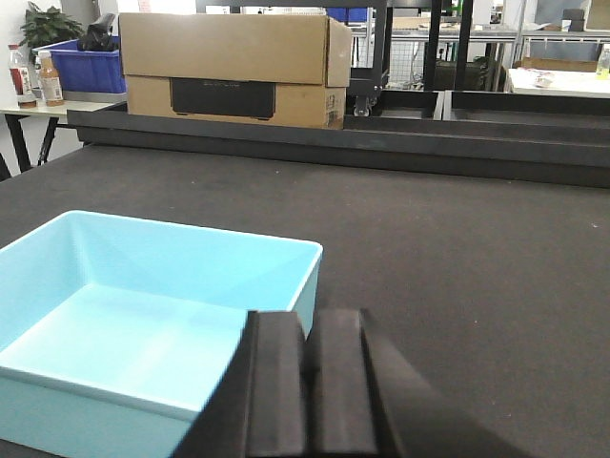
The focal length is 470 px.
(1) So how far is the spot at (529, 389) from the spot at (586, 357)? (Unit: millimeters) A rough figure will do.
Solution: 84
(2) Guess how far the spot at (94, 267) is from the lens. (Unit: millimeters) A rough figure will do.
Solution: 585
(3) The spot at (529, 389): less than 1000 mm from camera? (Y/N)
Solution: Y
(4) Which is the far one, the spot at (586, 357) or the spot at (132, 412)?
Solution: spot at (586, 357)
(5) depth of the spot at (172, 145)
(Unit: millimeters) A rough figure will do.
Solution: 1093
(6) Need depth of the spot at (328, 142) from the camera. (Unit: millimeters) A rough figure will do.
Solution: 981
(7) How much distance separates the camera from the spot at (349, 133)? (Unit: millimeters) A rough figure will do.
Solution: 958
